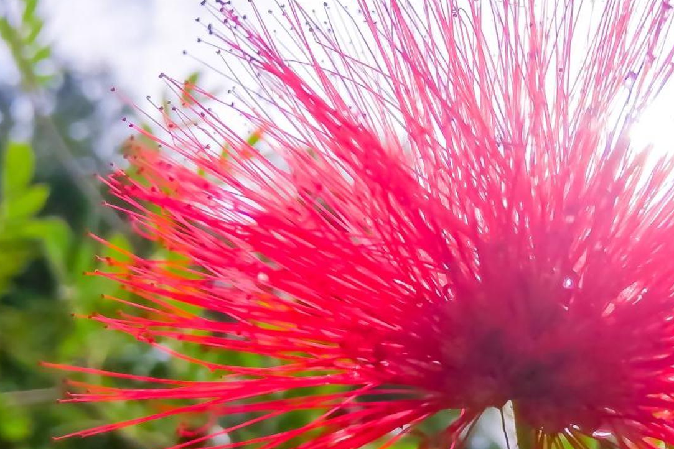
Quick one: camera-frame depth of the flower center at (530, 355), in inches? Approx. 4.0 inches.
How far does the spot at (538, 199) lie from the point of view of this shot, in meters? Approx. 0.108 meters.
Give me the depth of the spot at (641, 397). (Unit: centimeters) Approx. 10.4 centimeters.
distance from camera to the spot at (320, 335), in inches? Approx. 4.2 inches.
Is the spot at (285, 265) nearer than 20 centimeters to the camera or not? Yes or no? Yes.
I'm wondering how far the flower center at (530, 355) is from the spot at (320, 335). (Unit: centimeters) Approx. 1.9 centimeters.
